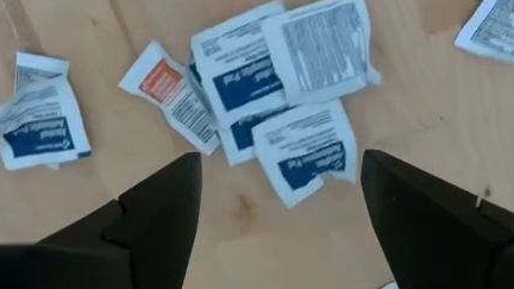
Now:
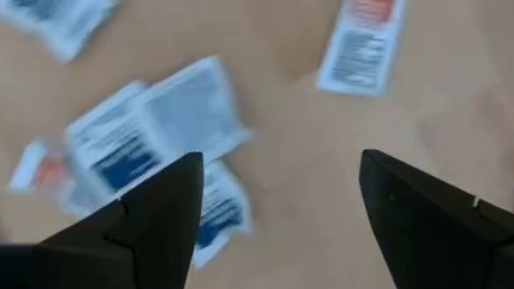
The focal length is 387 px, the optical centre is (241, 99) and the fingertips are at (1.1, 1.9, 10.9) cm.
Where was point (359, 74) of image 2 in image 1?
[502, 39]
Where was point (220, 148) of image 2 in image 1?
[343, 87]
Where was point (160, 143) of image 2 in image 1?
[285, 69]
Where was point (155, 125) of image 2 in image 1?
[285, 50]
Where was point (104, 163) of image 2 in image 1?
[226, 78]
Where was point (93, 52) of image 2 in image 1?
out of view
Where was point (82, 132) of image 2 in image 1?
[212, 41]
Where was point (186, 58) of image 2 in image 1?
out of view
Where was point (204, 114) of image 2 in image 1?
[336, 49]
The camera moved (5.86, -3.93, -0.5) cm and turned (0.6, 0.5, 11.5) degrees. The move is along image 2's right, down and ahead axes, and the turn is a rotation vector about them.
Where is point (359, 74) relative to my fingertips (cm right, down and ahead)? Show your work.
In image 1: (502, 39)
Lens distortion: small
Without the rotation = (502, 39) rotated by (-0.6, -0.5, -11.5) degrees = (480, -7)
Shift in x = 480 - 359 = 121 px
Pixels from centre = 480 - 241 = 239 px
Depth = (focal length × move right - pixels from centre × move ahead) / shift = (387 × 5.86 - 239 × (-0.5)) / 121 = (2267.82 - (-119.5)) / 121 = 2387.32 / 121 = 19.7 cm
Right of the camera = (x - centre x) × depth / focal length = (359 - 241) × 19.7 / 387 = 6.0 cm
Down from the camera = (y - centre y) × depth / focal length = (74 - 99) × 19.7 / 387 = -1.3 cm
Offset = (right, down, depth) - fingertips = (6.0, -1.3, 19.7) - (1.1, 1.9, 10.9) = (4.9, -3.2, 8.8) cm
Between the fingers? no
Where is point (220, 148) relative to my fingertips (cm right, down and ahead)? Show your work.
In image 1: (343, 87)
Lens distortion: small
Without the rotation = (343, 87) rotated by (-0.6, -0.5, -11.5) degrees = (335, 71)
Shift in x = 335 - 220 = 115 px
Pixels from centre = 335 - 241 = 94 px
Depth = (focal length × move right - pixels from centre × move ahead) / shift = (387 × 5.86 - 94 × (-0.5)) / 115 = (2267.82 - (-47)) / 115 = 2314.82 / 115 = 20.1 cm
Right of the camera = (x - centre x) × depth / focal length = (220 - 241) × 20.1 / 387 = -1.1 cm
Down from the camera = (y - centre y) × depth / focal length = (148 - 99) × 20.1 / 387 = 2.5 cm
Offset = (right, down, depth) - fingertips = (-1.1, 2.5, 20.1) - (1.1, 1.9, 10.9) = (-2.2, 0.6, 9.2) cm
Between the fingers? no
